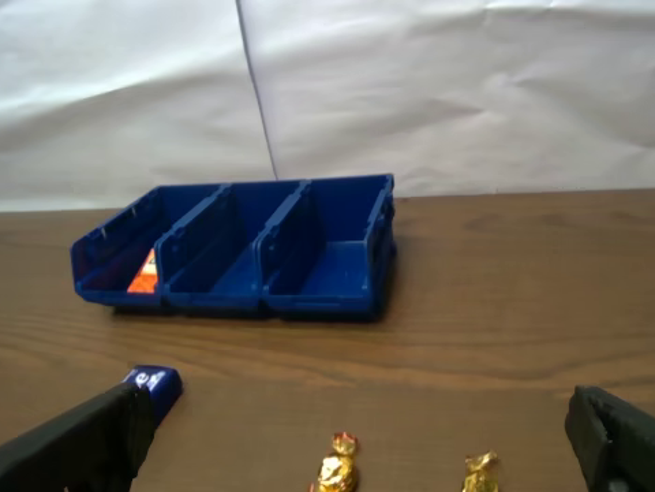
How far laterally do the gripper fingers have to travel to be aligned with the blue tray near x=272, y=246? No need to be exact.
87mm left
How far past the fingertips, in the pointing direction, is the blue tray? No need to be exact.
275mm
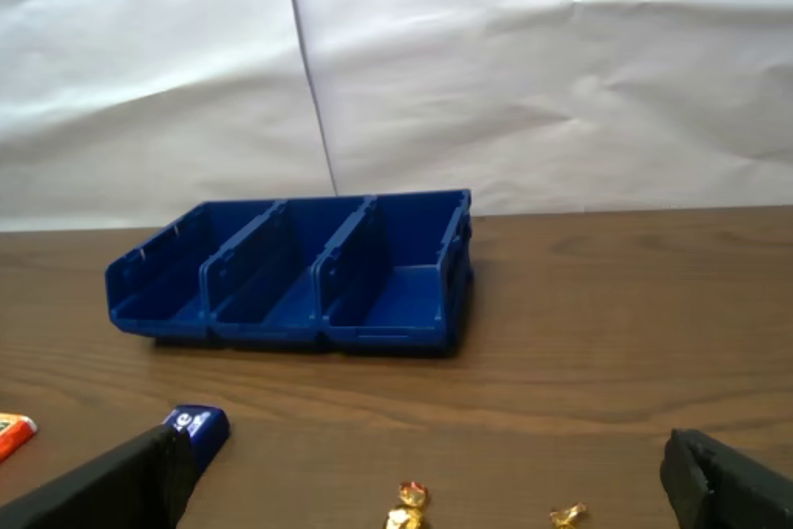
How far laterally do the gripper fingers have to travel to be aligned with the blue tray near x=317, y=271? No need to be exact.
93mm left
How far past the fingertips, in the pointing direction, is the blue tray? No need to be exact.
264mm
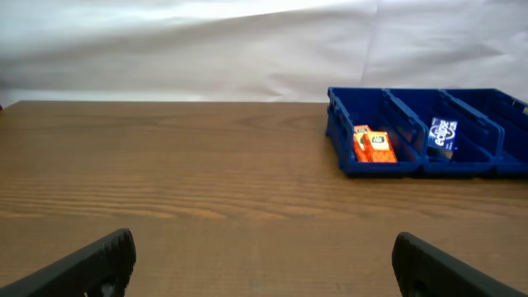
How far laterally do the gripper fingers have to travel to be aligned with the orange box near x=378, y=147? No need to be exact.
154mm right
How far past the fingertips, in the pointing direction, is the orange box near x=378, y=147? No need to be exact.
284mm
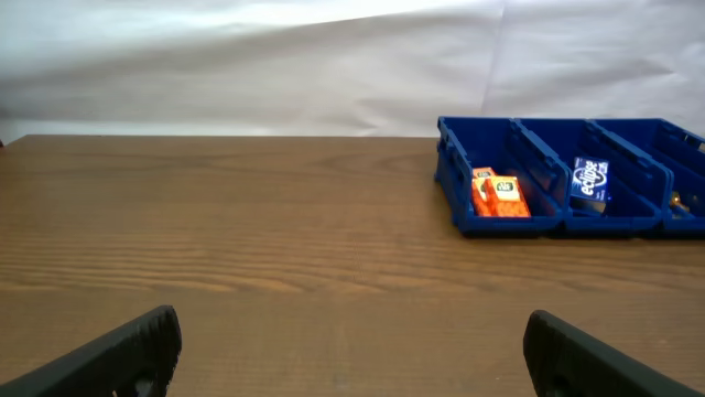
How far laterally do the gripper fingers have to travel to be aligned with the orange box near x=505, y=196? No need to be exact.
154mm right
How far past the fingertips, in the pointing direction, is the orange box near x=505, y=196? No need to be exact.
284mm
